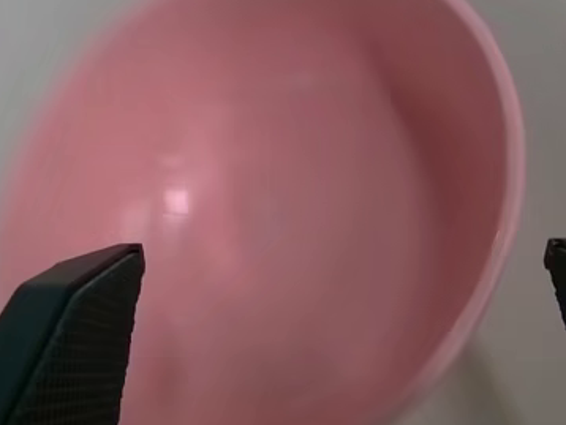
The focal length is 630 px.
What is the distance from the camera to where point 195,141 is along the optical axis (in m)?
0.203

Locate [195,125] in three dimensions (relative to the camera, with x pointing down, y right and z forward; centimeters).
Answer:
(-2.8, -2.9, 20.4)

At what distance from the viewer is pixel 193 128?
0.204m

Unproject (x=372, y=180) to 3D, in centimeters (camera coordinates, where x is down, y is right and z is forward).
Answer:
(-0.9, 2.5, 17.8)

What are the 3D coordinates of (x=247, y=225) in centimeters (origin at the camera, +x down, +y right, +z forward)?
(0.4, -1.1, 19.2)

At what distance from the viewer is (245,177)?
0.196m

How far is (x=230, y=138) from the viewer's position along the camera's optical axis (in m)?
0.201

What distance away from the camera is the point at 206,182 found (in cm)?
20.1

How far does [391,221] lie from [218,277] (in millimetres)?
55

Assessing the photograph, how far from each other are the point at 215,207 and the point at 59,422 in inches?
5.19

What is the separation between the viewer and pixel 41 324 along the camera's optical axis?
2.75 inches

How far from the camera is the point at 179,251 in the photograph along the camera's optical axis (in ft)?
0.641

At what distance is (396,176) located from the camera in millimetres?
175

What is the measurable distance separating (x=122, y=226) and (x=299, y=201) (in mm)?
58

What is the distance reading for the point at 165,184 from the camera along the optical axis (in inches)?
7.97

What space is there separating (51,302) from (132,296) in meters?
0.022
